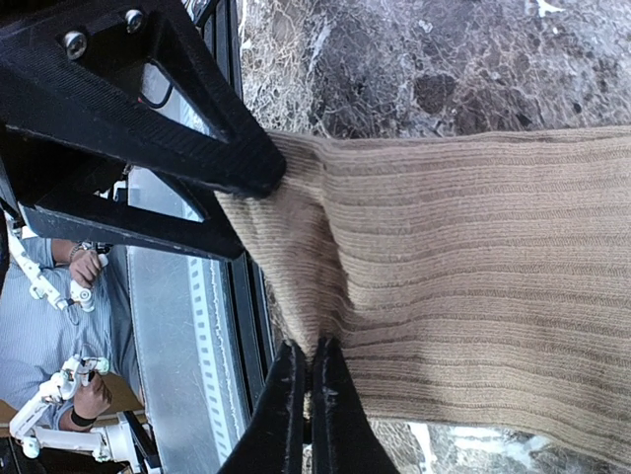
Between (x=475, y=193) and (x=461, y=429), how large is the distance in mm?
80

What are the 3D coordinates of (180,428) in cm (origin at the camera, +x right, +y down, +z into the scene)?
(-15.5, 23.6, 35.6)

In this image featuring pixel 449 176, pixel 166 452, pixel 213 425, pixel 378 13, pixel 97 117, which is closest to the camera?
pixel 97 117

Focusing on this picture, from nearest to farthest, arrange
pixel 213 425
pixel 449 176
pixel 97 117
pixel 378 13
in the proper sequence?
pixel 97 117, pixel 449 176, pixel 378 13, pixel 213 425

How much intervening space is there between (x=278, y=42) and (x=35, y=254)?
984 millimetres

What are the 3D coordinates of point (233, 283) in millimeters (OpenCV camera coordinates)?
(-51, 32, 232)

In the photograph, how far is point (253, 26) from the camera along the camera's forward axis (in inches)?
8.38

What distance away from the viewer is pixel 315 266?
3.43 inches

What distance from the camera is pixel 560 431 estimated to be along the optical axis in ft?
0.21

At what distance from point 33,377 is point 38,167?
1.06 meters

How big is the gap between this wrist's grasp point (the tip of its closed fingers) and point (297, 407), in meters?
0.03

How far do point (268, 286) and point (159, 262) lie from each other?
25.2 cm

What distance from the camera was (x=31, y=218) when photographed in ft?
0.28

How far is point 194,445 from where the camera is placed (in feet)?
1.04

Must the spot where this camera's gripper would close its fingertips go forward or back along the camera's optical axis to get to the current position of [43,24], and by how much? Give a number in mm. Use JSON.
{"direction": "back", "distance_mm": 27}

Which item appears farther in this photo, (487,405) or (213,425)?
(213,425)

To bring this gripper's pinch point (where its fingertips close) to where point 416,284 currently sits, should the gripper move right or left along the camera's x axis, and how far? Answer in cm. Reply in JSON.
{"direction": "right", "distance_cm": 2.8}

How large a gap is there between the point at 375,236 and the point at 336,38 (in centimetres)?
11.2

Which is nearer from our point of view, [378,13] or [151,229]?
[151,229]

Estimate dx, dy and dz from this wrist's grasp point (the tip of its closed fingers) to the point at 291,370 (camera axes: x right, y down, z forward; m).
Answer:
(-0.004, -0.003, -0.016)

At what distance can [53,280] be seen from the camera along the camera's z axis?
0.79 meters

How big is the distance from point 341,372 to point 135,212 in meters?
0.08

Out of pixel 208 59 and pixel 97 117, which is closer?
pixel 97 117

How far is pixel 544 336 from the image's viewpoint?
0.227 feet

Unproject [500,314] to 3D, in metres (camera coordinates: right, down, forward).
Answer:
(0.050, 0.020, 0.076)

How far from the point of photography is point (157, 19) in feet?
0.27

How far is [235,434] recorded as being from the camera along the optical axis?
8.93 inches
